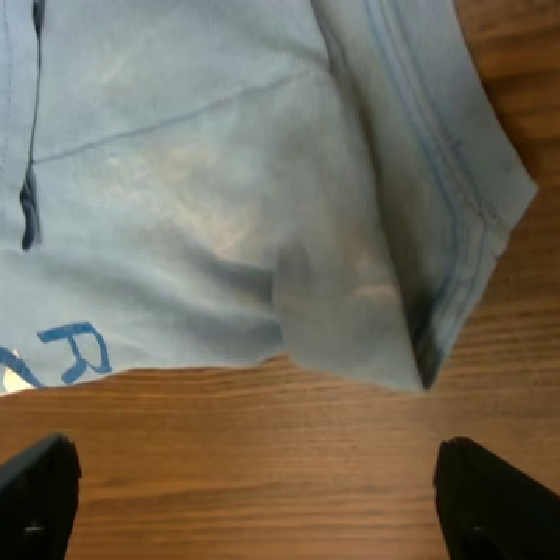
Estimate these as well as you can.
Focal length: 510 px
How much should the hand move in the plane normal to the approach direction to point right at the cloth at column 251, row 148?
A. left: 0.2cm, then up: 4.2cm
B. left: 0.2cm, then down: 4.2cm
A
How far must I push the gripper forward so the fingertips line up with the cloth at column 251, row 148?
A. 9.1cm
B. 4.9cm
A
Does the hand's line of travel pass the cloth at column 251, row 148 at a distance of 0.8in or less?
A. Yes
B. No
B
